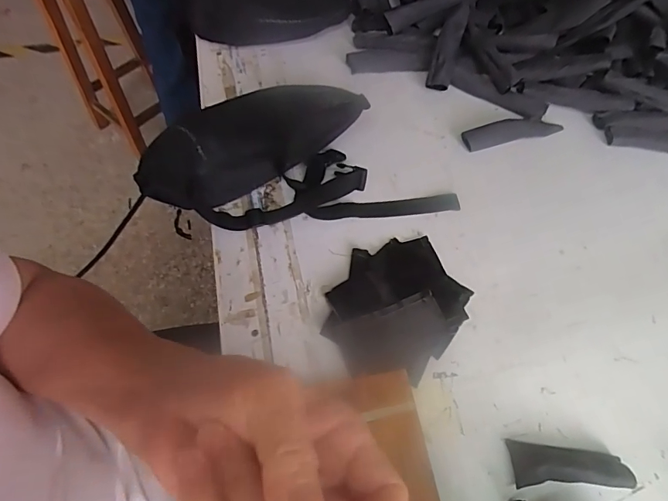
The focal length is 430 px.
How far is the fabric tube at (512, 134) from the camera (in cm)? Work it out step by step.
Opposite edges: (464, 146), (561, 125)
Physical span: about 13.7 cm
Span in the image = sqrt((561 - 464)^2 + (146 - 125)^2) = 99 px
Depth = focal length * physical span / span in the image = 430 * 13.7 / 99 = 59.5 cm
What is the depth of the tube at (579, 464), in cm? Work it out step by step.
Opposite edges: (513, 473), (633, 473)
Physical span: about 11.3 cm
Span in the image = 633 - 513 = 120 px
Depth = focal length * physical span / span in the image = 430 * 11.3 / 120 = 40.5 cm
